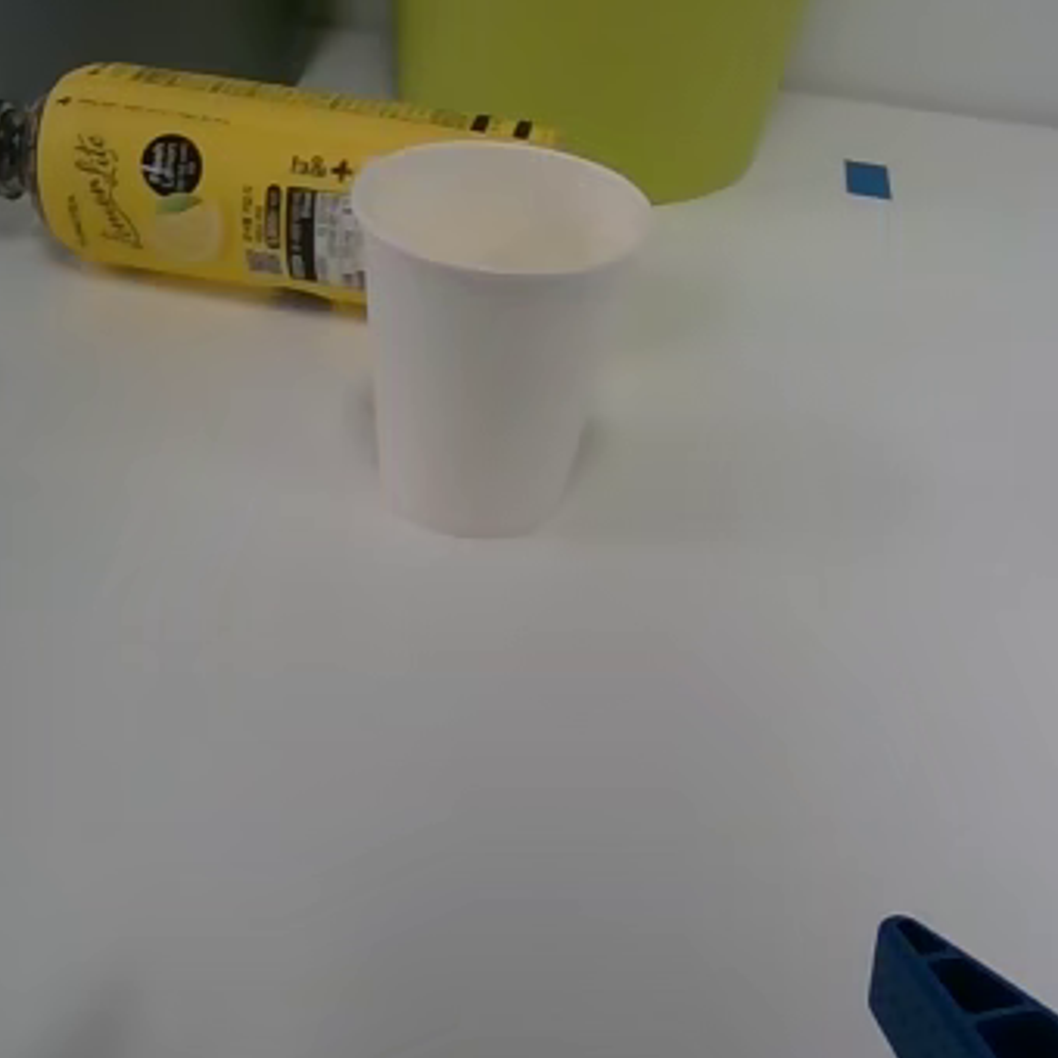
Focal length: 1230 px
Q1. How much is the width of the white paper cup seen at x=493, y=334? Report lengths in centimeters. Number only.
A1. 5.8

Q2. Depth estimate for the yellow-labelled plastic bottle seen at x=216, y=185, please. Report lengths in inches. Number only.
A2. 14.7

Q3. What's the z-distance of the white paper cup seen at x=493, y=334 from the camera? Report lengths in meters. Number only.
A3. 0.276

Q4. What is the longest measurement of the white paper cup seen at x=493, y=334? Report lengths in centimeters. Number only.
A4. 10.2

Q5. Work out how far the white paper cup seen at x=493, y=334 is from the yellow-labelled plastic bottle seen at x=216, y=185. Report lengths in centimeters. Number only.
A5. 14.4

